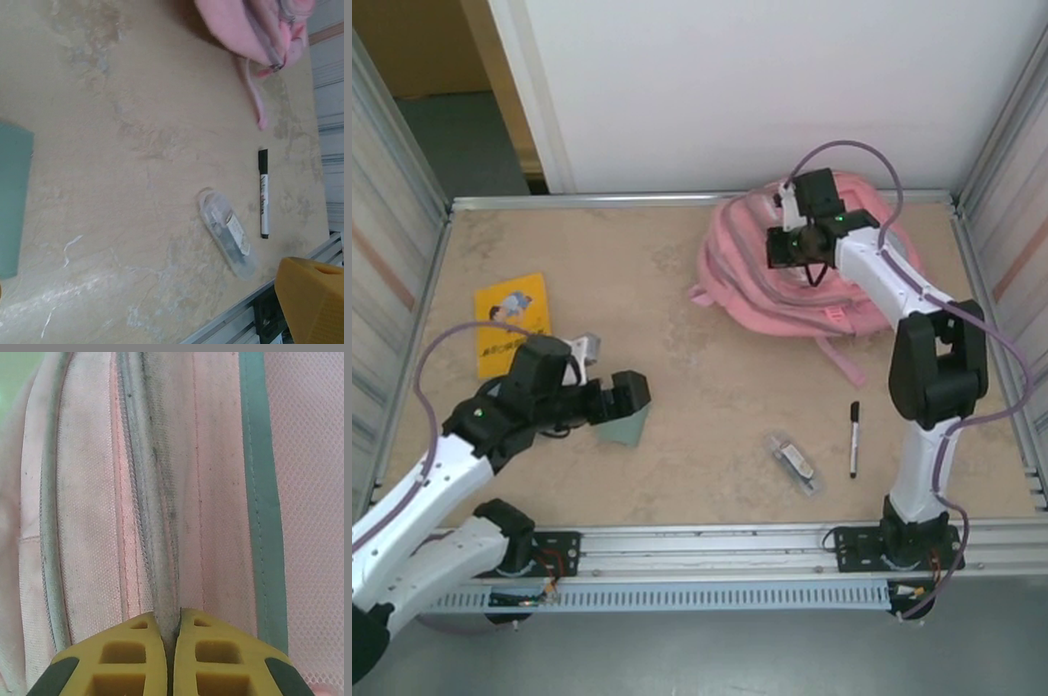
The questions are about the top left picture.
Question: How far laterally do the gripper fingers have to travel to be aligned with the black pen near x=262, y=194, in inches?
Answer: I'd say 7.9 inches right.

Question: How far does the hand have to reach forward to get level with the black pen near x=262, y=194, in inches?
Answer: Roughly 12.6 inches ahead of the tips.

